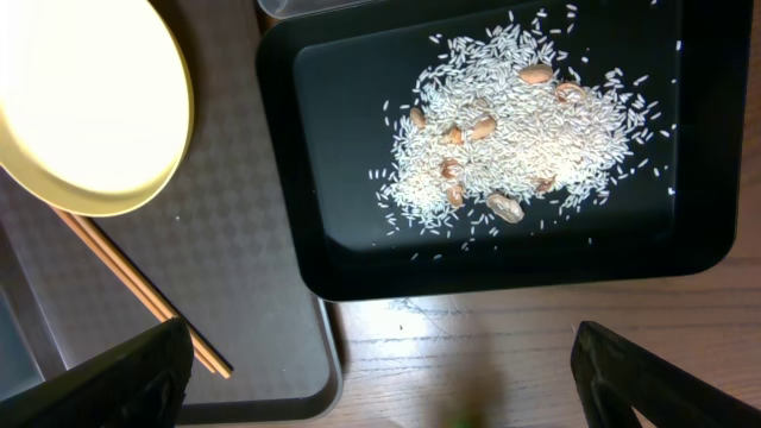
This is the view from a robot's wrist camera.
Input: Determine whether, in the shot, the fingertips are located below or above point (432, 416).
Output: Above
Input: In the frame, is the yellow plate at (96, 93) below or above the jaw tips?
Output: Above
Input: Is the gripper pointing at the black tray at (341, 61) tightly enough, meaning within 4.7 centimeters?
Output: No
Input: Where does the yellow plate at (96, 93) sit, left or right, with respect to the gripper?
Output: Left
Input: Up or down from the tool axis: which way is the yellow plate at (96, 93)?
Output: Up
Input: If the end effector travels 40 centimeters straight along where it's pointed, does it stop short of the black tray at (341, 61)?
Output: No
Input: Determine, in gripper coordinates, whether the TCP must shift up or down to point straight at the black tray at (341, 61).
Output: Up
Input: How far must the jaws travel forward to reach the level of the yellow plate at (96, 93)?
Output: ~234 millimeters
